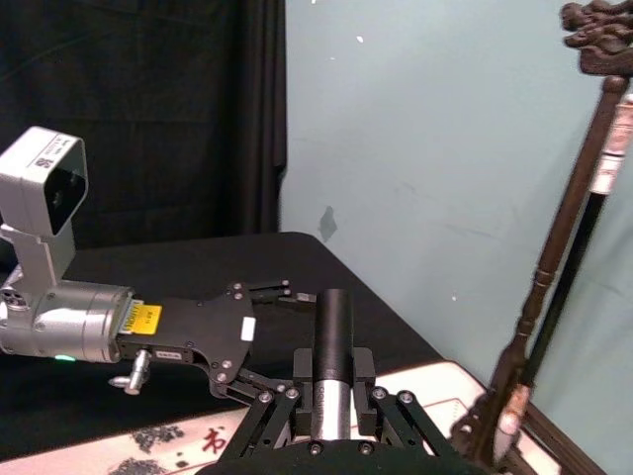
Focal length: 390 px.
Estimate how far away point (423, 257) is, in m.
0.52
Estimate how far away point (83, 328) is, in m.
0.27
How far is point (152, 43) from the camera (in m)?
0.76
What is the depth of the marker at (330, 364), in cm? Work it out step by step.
True span ~ 1.6 cm
Opposite edges: (312, 364), (352, 365)
Apparent span = sqrt((352 - 312)**2 + (365 - 364)**2) = 40 px
Distance = focal length * true span / apparent span = 390 * 1.6 / 40 = 15.6 cm
